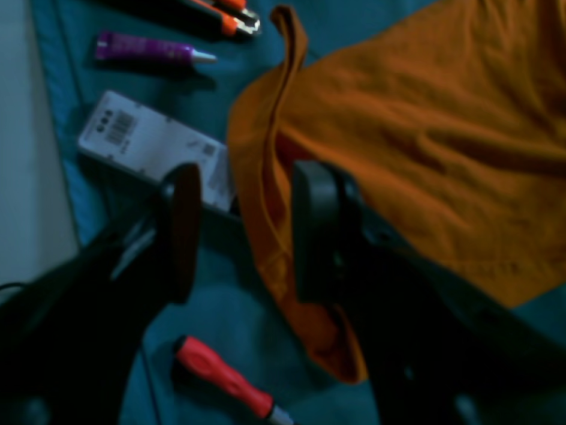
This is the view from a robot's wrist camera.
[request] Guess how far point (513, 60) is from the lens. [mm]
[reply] 325
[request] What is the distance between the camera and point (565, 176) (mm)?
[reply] 328
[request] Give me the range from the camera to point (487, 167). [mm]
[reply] 310
